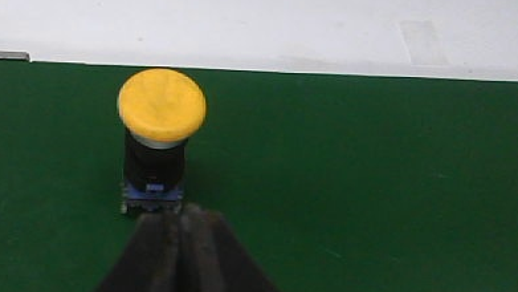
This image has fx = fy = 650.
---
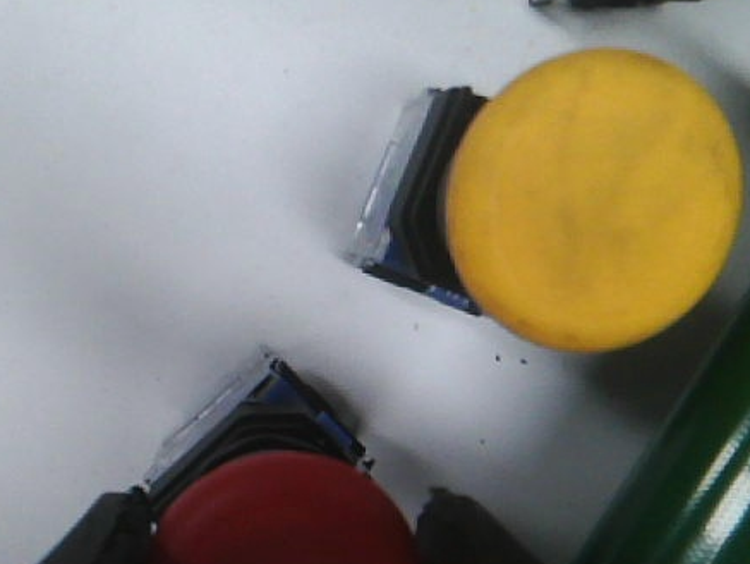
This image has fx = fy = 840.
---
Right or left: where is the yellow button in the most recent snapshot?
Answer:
Right
